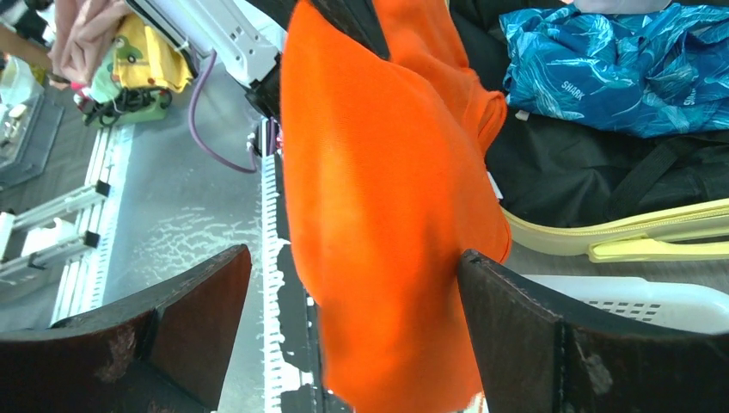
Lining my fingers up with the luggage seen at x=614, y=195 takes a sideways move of 0.255 meters right.
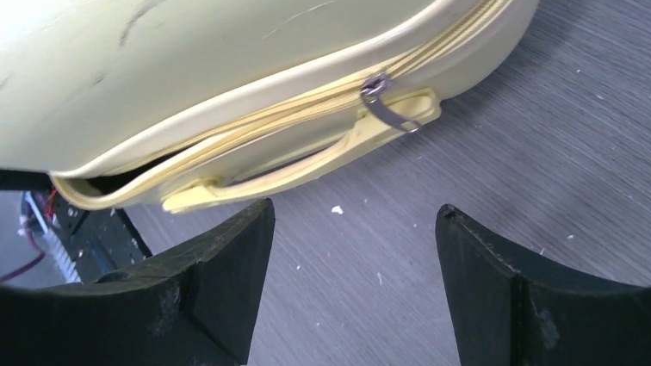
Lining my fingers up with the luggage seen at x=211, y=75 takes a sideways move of 0.063 meters left.
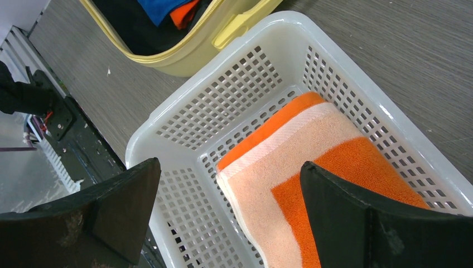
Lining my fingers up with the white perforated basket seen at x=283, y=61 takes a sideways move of 0.063 meters right.
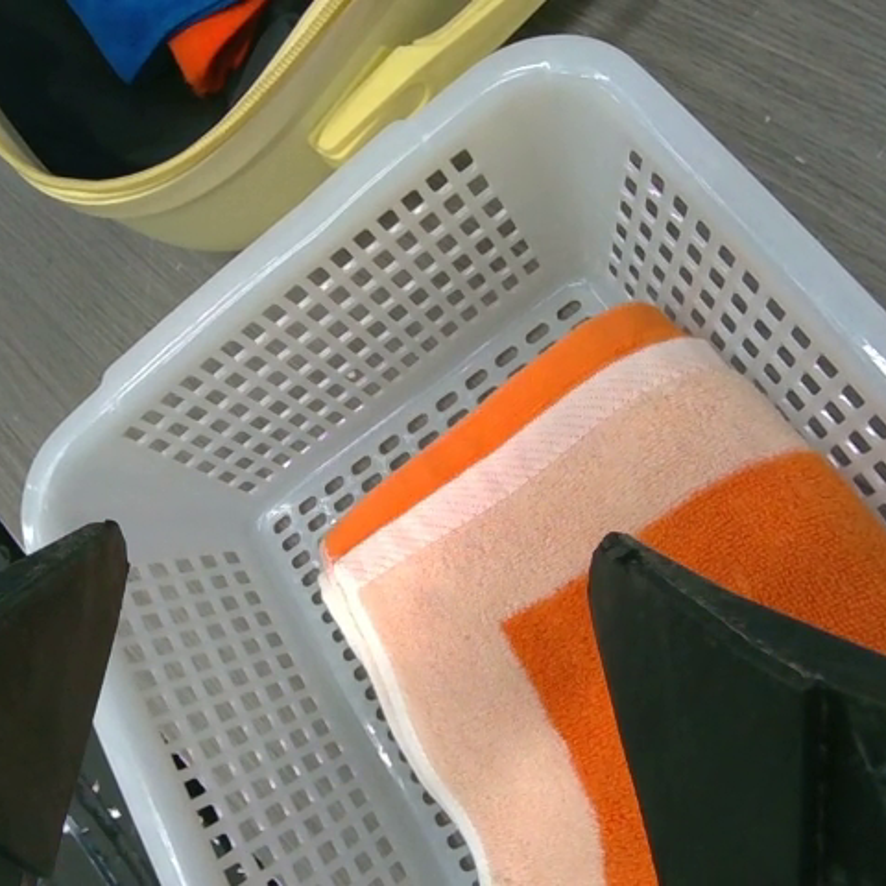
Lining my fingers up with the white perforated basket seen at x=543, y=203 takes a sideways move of 0.067 meters right.
